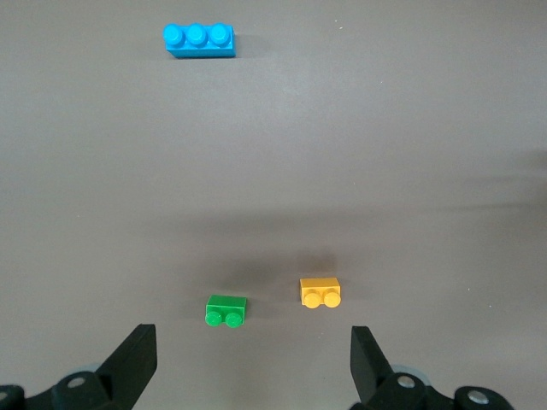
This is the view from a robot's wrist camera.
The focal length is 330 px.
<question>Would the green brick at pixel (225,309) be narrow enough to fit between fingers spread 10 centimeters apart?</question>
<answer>yes</answer>
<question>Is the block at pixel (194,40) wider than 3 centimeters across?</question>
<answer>yes</answer>
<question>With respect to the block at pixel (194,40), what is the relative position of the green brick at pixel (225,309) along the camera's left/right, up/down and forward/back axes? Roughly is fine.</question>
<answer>right 3 centimeters; down 39 centimeters; forward 8 centimeters</answer>
